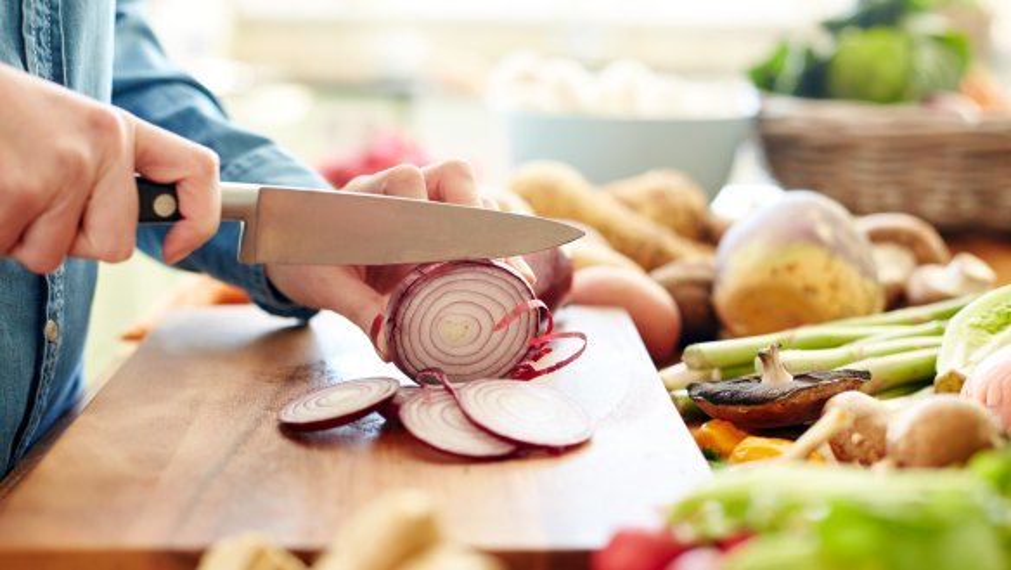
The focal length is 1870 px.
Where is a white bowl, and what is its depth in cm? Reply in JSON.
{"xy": [631, 144], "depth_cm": 164.3}
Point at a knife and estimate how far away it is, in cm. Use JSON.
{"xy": [359, 226], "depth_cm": 98.3}
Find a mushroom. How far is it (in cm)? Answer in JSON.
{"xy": [772, 394], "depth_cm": 96.7}
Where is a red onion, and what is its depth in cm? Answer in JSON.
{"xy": [461, 321], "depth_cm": 101.4}
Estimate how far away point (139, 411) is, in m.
0.992
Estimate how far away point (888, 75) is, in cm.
169.7
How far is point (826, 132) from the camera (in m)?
1.610
